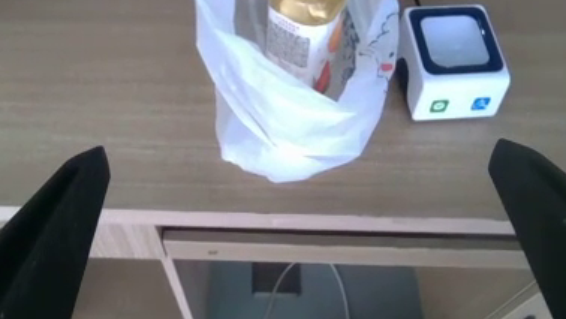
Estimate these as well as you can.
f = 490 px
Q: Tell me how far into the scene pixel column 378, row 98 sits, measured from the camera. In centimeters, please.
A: 43.9 centimeters
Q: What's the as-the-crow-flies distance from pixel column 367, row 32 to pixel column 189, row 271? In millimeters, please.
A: 489 millimeters
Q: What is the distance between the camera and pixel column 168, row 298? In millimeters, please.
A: 1017 millimeters
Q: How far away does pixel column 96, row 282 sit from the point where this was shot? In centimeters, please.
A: 102.2 centimeters
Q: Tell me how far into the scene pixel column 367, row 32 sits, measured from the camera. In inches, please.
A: 19.7 inches
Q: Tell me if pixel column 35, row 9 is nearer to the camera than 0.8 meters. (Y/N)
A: Y
